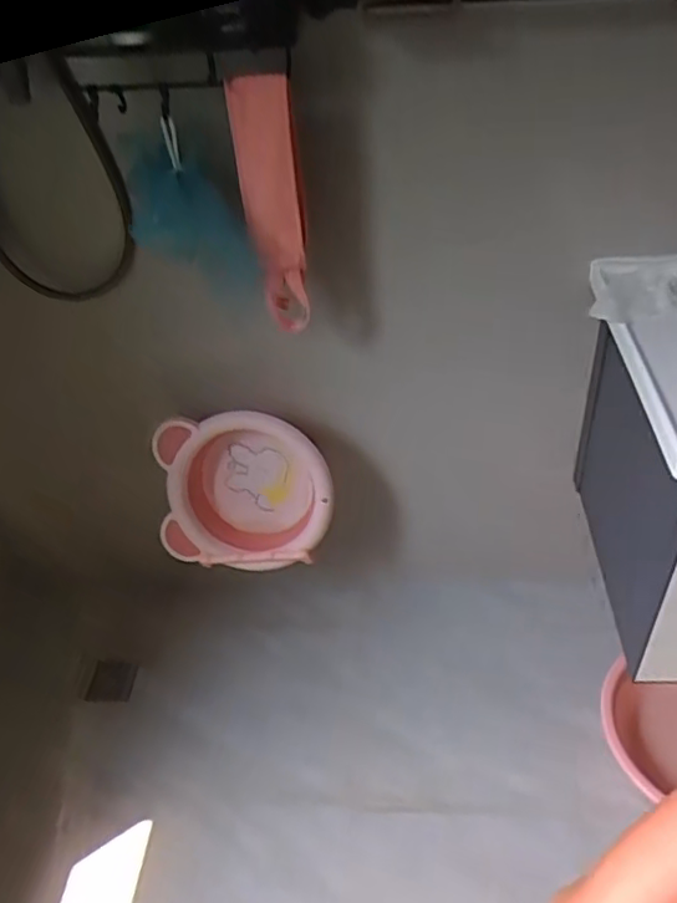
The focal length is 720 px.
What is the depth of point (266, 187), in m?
0.97
